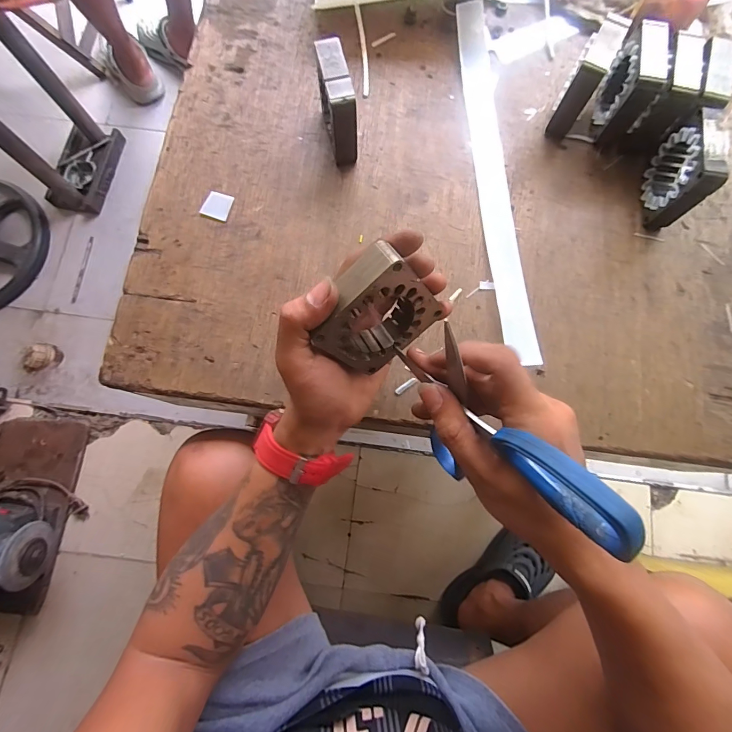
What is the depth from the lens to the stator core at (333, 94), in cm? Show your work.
Edge pixels: (330, 37), (346, 167)
Physical span across the view: about 12.6 cm
Span in the image = sqrt((346 - 330)^2 + (167 - 37)^2) = 131 px
Focal length: about 390 px
Distance from the camera = focal length * physical span / span in the image = 390 * 12.6 / 131 = 37.5 cm
